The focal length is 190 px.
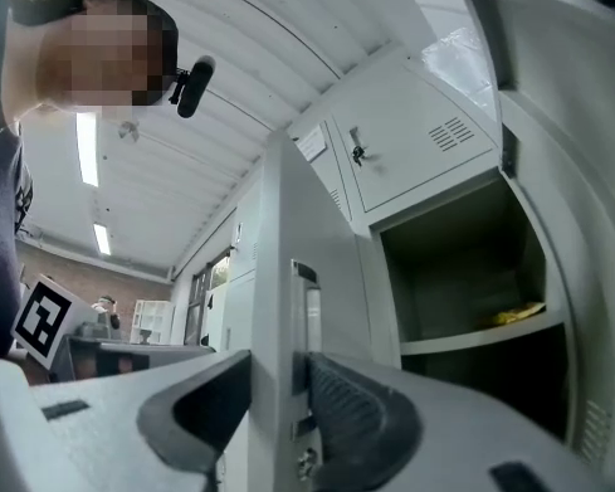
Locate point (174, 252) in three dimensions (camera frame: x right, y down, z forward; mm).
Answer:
(-2710, 96, 3316)

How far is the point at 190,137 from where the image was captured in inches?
58.95

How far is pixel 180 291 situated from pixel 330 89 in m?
4.170

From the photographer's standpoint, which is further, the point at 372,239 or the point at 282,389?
the point at 372,239

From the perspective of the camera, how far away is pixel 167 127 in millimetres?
1338

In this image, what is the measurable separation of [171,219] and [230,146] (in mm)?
1642

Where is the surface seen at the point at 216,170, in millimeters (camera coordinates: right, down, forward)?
(-984, -858, 1899)

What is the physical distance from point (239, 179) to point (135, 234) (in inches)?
96.16

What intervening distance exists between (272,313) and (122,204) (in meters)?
3.292

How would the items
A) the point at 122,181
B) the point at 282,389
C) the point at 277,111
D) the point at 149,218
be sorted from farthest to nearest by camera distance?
the point at 149,218, the point at 122,181, the point at 277,111, the point at 282,389

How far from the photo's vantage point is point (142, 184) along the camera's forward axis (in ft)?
5.927

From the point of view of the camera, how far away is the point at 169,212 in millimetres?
2319

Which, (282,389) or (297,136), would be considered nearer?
(282,389)

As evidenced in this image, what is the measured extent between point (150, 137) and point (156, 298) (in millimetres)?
3717

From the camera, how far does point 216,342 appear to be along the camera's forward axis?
2.166 m

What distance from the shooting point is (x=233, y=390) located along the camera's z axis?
3.14 inches

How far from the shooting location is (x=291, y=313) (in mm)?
105

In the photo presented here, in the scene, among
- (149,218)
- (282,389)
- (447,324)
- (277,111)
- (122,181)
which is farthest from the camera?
(149,218)

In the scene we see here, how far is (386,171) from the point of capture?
0.358 meters

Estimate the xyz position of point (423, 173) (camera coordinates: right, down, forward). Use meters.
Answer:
(0.203, -0.128, 0.303)

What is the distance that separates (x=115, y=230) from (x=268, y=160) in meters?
4.112

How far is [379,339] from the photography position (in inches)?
10.51

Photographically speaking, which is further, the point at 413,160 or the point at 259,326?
the point at 413,160
